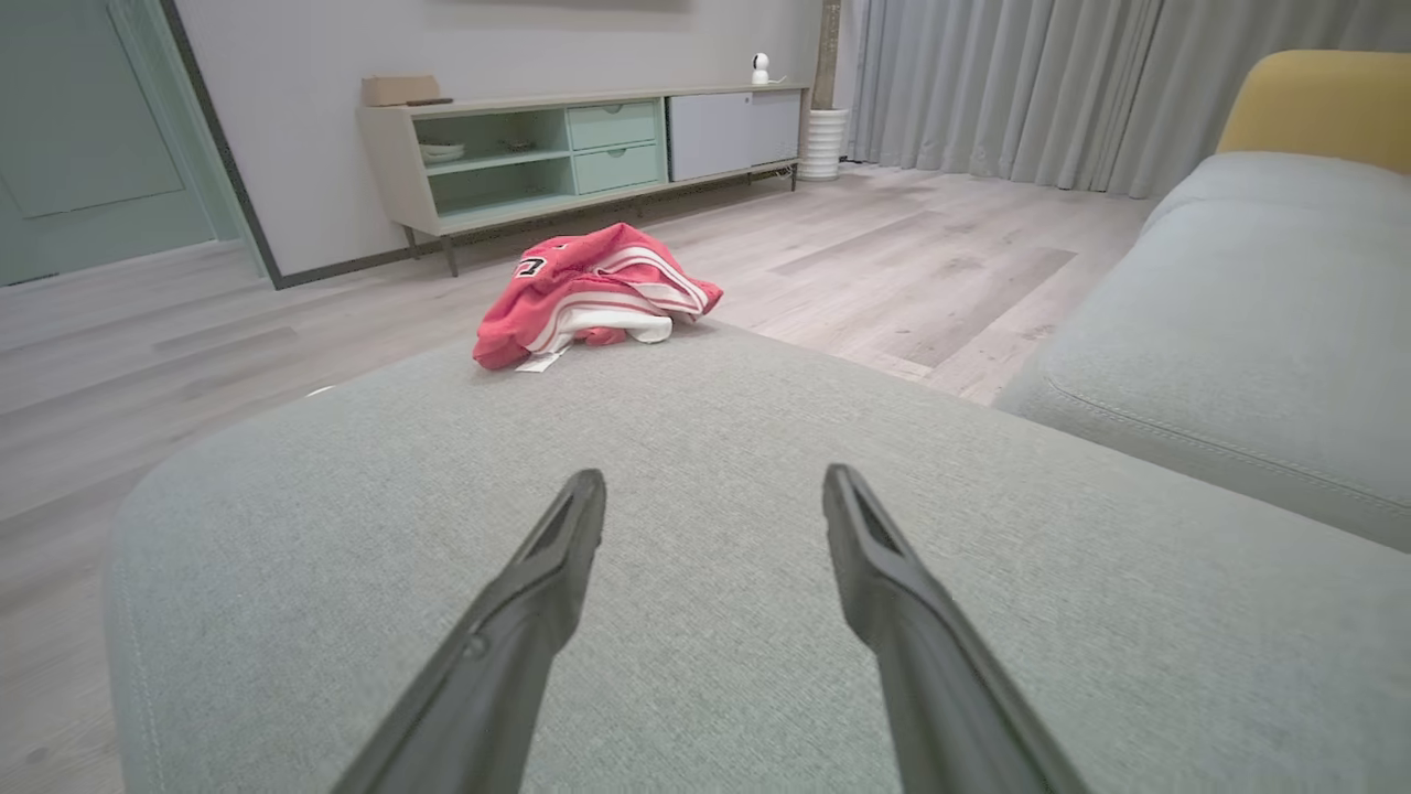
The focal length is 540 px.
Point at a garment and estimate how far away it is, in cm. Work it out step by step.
Pixel: (600, 290)
Edge pixels: (582, 237), (600, 343)
Size in pixels = sqrt((600 - 582)**2 + (343 - 237)**2) = 108 px
True size ~ 9.6 cm
Distance from the camera = focal length * true size / size in pixels = 540 * 9.6 / 108 = 48.0 cm
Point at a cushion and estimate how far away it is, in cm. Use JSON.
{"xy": [1193, 619], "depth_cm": 21.9}
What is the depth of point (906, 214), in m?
2.478
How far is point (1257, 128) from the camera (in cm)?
184.4
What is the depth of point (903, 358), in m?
1.280
